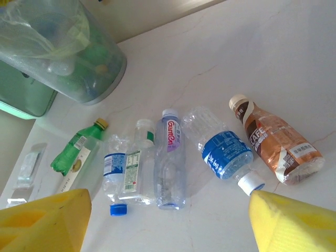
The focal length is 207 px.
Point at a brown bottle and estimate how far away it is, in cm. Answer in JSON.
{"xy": [275, 143], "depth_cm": 26.3}
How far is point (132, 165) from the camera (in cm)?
36.4
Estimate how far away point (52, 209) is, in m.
0.07
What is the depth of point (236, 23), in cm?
47.6
